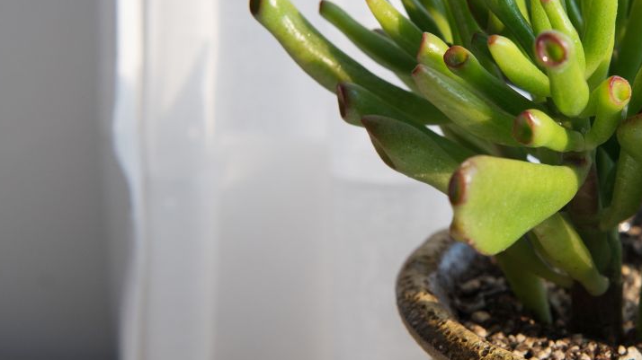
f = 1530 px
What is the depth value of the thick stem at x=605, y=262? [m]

About 0.361 metres

